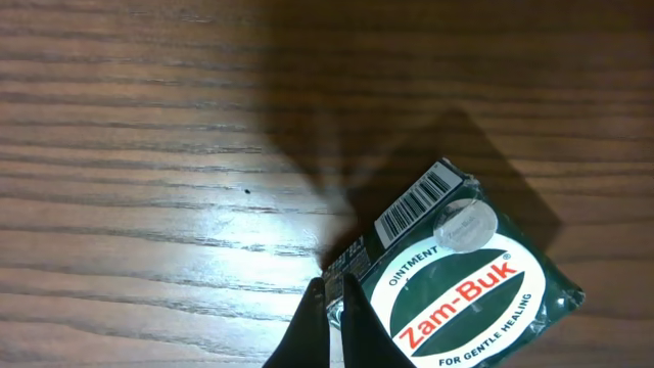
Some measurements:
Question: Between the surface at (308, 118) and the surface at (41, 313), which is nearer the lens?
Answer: surface at (308, 118)

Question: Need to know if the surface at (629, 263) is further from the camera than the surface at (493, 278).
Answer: yes

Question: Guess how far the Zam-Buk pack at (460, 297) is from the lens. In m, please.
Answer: 0.102

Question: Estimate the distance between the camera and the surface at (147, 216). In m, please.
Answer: 0.119

